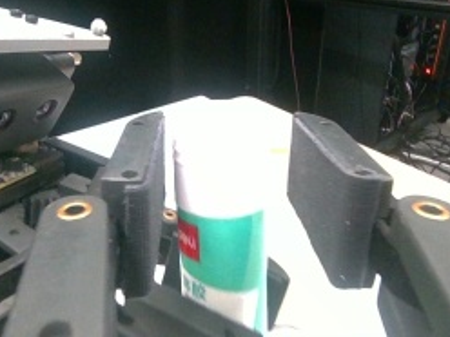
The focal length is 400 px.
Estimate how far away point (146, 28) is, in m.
1.26
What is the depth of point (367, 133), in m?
1.63
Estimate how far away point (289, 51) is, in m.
1.53
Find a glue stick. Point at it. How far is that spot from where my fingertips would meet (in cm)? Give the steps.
Where the fingertips would meet: pixel (216, 142), depth ~ 11.2 cm
Glue stick: pixel (220, 191), depth ~ 10.1 cm
Ahead = object depth - fingertip depth = 10.1 - 11.2 = -1.1 cm
Right of the fingertips ~ 0.0 cm
Down from the fingertips ~ 1.2 cm
Straight-line distance = sqrt(ahead**2 + right**2 + down**2) = sqrt((-1.1)**2 + 0.0**2 + 1.2**2) = 1.6 cm
